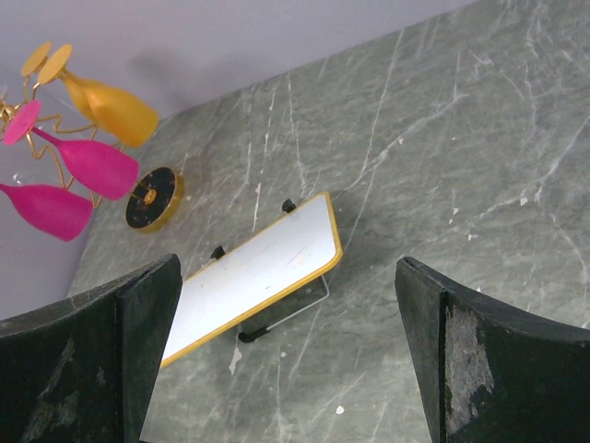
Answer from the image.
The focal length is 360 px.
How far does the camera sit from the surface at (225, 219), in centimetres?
About 66.9 centimetres.

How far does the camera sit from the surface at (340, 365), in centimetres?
About 45.4 centimetres.

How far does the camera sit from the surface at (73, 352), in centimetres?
About 7.6 centimetres.

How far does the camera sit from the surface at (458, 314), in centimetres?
About 9.4 centimetres.

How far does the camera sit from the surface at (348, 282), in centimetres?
About 49.7 centimetres.

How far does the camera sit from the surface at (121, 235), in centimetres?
About 80.8 centimetres.

